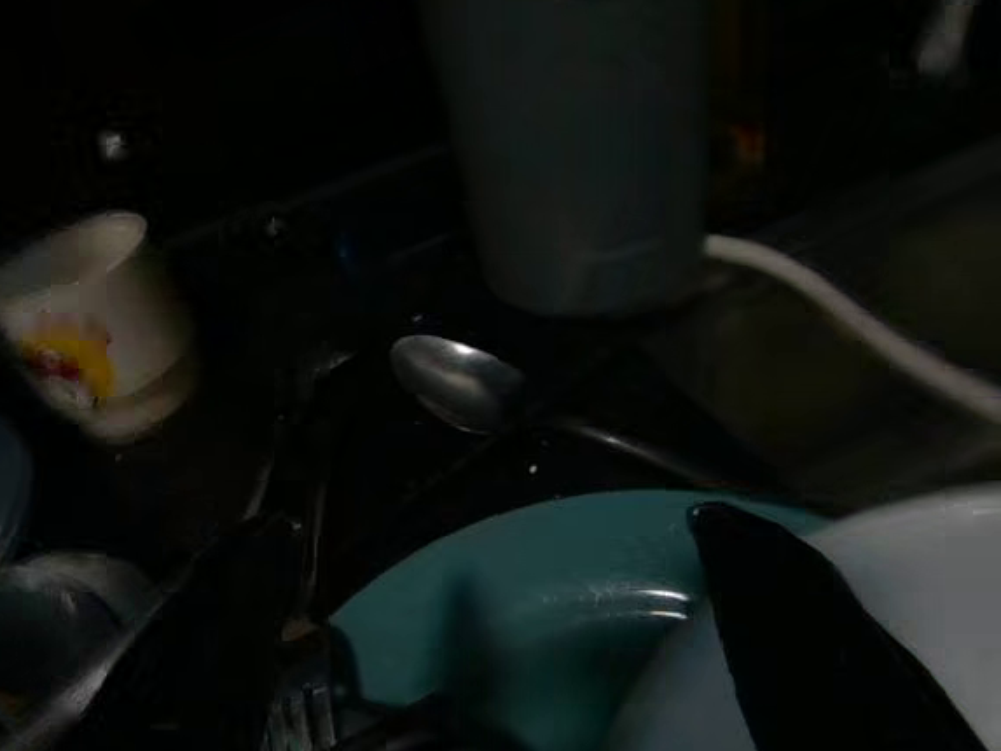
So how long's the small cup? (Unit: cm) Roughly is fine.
around 11 cm

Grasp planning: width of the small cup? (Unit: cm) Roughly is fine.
around 7 cm

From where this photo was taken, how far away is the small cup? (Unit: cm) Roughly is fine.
around 30 cm

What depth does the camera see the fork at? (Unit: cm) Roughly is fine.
around 18 cm

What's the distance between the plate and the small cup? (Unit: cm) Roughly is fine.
around 23 cm

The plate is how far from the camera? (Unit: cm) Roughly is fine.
around 22 cm

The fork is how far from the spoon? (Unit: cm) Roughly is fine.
around 15 cm

